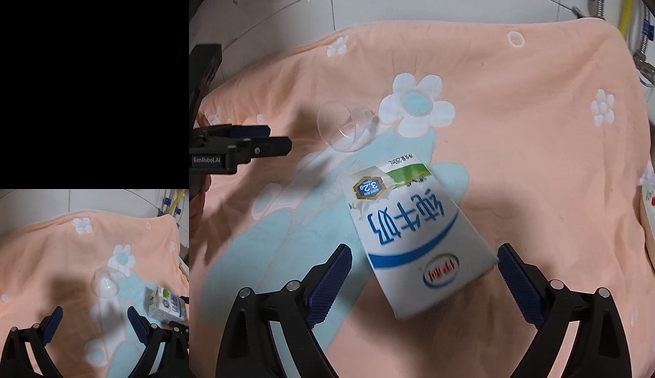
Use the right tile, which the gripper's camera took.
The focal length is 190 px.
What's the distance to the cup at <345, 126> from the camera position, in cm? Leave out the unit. 24.8
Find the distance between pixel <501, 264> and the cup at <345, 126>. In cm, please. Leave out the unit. 25.2
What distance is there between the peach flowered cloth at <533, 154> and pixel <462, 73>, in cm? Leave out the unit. 13.2
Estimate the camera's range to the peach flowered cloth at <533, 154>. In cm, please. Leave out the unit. 19.4
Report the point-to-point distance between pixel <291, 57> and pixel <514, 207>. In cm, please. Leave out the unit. 36.9
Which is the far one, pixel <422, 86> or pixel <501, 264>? pixel <422, 86>
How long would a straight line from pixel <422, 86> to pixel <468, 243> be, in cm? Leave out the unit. 20.8
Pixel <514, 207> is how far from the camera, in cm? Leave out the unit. 16.4
